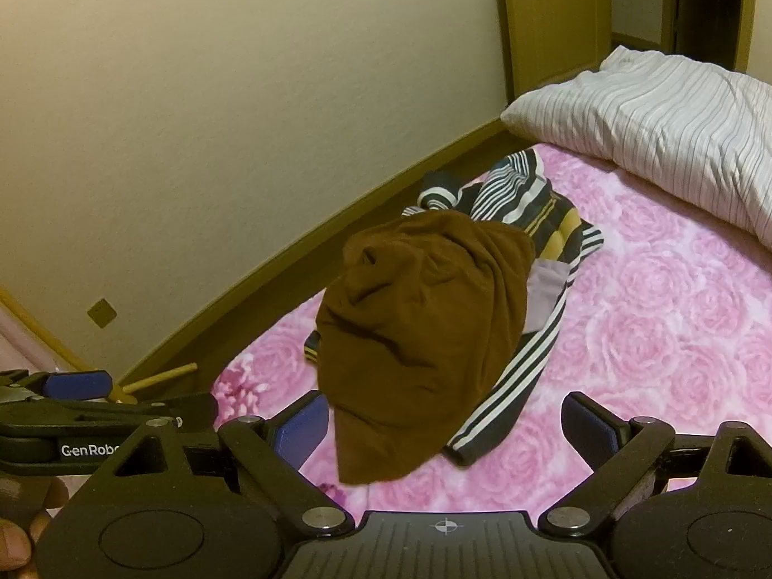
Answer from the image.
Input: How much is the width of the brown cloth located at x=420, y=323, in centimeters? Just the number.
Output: 24.4
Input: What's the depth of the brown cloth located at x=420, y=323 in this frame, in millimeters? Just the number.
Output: 480
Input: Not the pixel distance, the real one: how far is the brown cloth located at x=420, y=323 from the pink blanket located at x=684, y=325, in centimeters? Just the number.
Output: 35.9
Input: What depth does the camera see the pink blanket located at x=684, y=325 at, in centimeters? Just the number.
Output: 50.3
